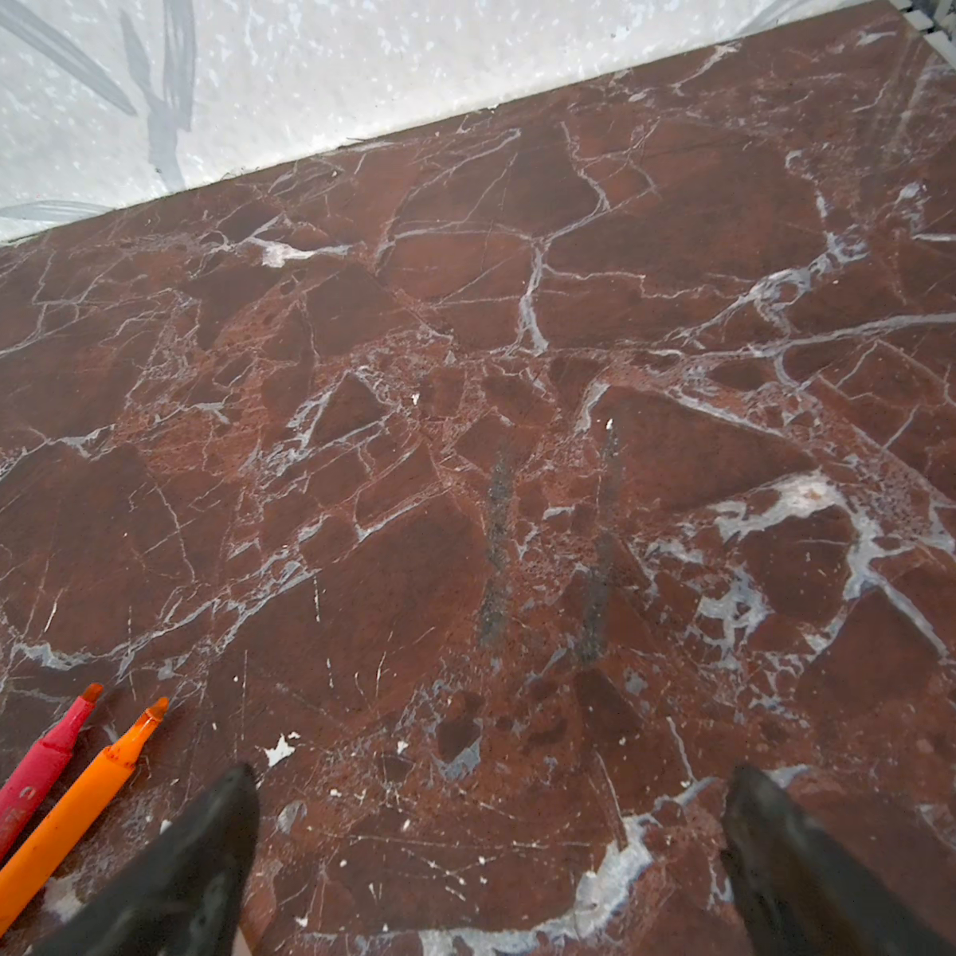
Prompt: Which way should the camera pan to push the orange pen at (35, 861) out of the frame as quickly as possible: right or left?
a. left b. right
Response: b. right

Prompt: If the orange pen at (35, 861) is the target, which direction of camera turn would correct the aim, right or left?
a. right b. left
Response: b. left

